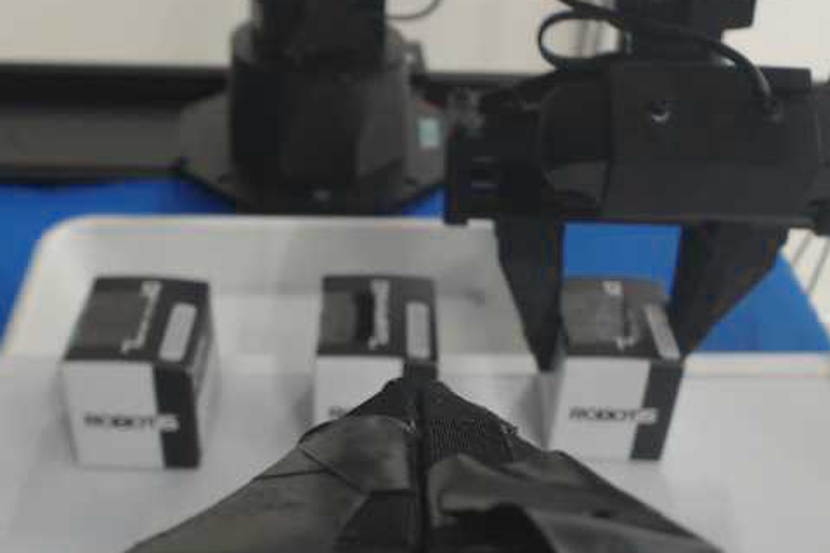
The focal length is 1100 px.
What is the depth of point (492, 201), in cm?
41.6
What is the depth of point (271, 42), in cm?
71.2
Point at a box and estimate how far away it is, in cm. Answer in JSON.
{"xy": [139, 368], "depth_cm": 41.0}
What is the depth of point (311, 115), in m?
0.715
